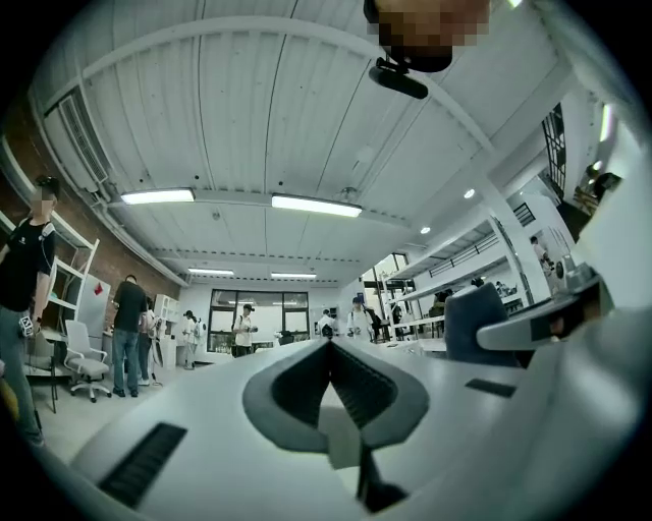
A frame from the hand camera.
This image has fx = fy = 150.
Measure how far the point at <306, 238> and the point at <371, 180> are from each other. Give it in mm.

Just about 1745 millimetres.

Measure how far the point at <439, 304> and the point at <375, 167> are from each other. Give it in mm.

Just about 2203 millimetres.

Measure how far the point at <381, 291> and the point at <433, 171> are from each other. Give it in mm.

Just about 5853 millimetres.

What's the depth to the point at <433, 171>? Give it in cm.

Estimated at 181.7 centimetres.

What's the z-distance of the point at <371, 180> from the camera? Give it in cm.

I'd estimate 200.8 centimetres.

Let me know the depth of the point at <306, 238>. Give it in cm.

About 320.1 centimetres.

